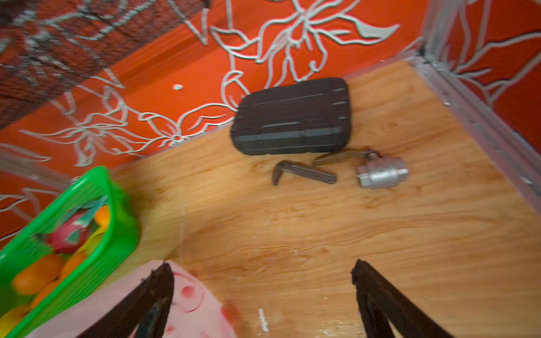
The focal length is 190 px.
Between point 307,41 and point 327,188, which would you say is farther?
point 307,41

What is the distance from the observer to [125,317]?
0.207 feet

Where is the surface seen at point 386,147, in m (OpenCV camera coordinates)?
(0.219, -0.027, 0.339)

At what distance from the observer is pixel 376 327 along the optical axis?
79 mm

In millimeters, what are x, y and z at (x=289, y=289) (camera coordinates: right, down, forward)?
(39, 182, 292)

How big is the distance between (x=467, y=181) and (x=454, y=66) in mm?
274

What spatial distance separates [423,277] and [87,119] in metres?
0.79

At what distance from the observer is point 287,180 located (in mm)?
382

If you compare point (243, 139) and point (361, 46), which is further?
point (361, 46)

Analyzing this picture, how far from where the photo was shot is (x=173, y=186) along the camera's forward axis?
0.50 m

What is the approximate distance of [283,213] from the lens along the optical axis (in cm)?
35.3

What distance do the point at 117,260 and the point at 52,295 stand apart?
0.10 meters

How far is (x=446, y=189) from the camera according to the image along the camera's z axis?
0.28m

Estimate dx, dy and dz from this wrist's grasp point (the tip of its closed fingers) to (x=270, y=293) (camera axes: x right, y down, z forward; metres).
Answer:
(0.011, 0.142, 0.204)

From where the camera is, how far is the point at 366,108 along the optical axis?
0.39 m

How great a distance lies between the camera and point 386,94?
1.284 ft

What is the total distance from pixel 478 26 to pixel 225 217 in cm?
56.7

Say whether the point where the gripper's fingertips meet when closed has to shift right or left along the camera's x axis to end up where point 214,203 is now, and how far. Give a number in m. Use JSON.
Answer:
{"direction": "left", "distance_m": 0.110}

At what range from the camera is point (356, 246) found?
0.29 meters

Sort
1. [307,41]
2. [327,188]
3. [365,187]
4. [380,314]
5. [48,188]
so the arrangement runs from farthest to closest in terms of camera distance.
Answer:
[48,188]
[307,41]
[327,188]
[365,187]
[380,314]

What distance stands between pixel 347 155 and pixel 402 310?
0.31 metres

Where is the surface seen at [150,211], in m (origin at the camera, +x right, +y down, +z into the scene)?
(-0.293, 0.114, 0.487)

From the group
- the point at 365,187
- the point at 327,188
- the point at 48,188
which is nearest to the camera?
the point at 365,187

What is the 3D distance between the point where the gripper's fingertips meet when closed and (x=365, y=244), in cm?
25.1

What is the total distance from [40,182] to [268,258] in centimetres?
85.5

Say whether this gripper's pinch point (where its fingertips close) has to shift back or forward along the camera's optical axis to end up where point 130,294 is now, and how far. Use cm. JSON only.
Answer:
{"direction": "back", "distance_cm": 2.2}
